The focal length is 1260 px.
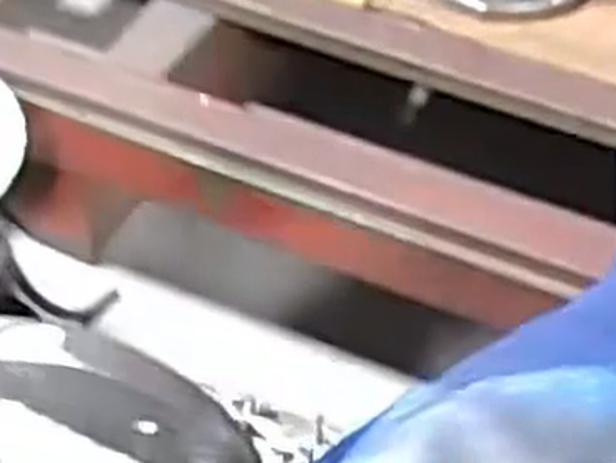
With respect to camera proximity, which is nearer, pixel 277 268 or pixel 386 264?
pixel 386 264

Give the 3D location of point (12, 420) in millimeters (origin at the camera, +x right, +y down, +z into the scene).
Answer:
(-83, 53, 354)

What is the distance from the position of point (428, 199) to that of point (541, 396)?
1.895ft

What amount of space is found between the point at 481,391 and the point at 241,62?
29.96 inches

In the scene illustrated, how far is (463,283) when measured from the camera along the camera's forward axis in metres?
0.74

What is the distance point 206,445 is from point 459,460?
0.537 ft

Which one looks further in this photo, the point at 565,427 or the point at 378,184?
the point at 378,184

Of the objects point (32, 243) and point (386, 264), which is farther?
point (32, 243)

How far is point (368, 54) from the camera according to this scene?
36.63 inches

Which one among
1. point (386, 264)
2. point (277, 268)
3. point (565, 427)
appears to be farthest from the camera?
point (277, 268)

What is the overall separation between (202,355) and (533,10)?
0.35 m

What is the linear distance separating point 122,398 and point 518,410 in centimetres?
15.4

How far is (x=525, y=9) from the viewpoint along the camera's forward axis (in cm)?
94.0

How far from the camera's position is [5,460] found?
1.192ft

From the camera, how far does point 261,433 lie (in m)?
0.55

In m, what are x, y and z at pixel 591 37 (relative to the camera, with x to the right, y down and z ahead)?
(0.206, -0.141, 0.923)

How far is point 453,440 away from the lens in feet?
0.70

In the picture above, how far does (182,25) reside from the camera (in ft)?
3.15

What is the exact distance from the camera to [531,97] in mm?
889

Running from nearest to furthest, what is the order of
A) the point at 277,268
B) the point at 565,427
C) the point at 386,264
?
1. the point at 565,427
2. the point at 386,264
3. the point at 277,268

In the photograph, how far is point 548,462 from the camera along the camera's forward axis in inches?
8.46

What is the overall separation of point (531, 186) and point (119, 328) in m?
0.33

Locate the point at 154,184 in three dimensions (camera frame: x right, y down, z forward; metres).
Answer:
(-0.097, -0.029, 0.793)
